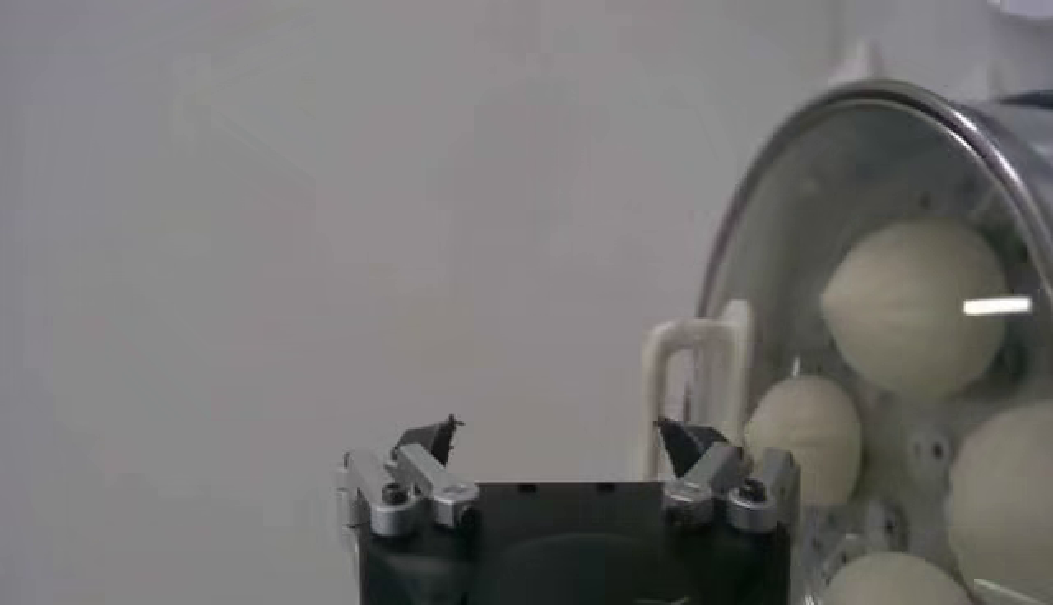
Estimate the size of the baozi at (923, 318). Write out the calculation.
Actual size ≈ 7.2 cm
Endpoints: (882, 229), (957, 390)
Size in the image = √((957 − 882)² + (390 − 229)²) = 178 px
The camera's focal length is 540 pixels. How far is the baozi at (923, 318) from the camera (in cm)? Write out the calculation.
Depth = focal length × actual size / size in the image = 540 × 7.2 / 178 = 21.8 cm
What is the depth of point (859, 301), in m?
0.229
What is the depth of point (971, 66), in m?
0.440
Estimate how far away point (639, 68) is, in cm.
60.1
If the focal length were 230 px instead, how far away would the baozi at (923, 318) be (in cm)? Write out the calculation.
Depth = focal length × actual size / size in the image = 230 × 7.2 / 178 = 9.3 cm
